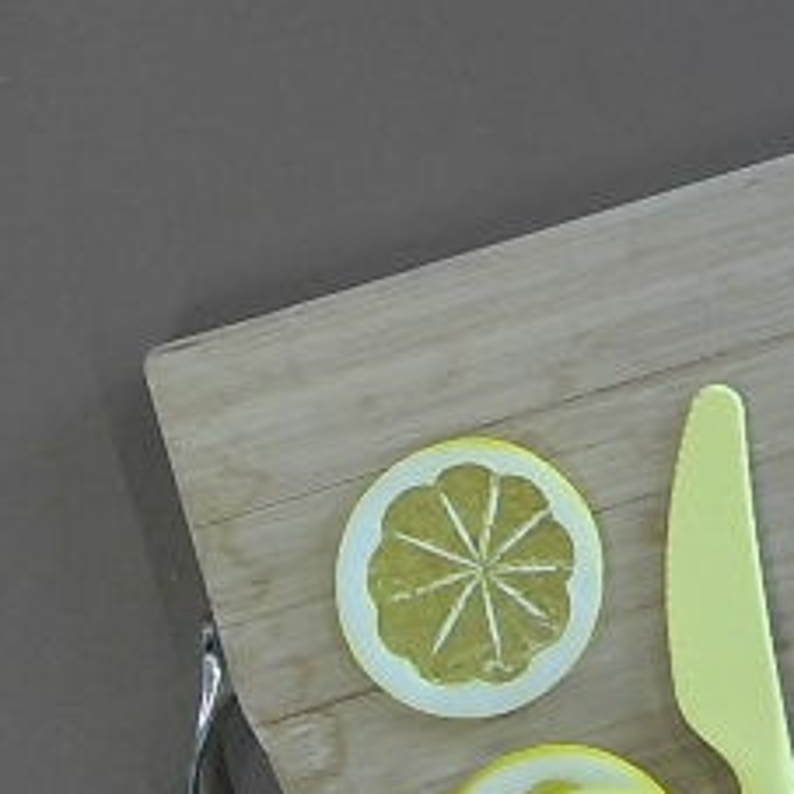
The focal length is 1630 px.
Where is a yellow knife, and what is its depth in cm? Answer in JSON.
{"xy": [718, 599], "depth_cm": 34.9}
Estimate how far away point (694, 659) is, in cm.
34.7
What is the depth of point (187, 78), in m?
0.376
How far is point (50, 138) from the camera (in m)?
0.373
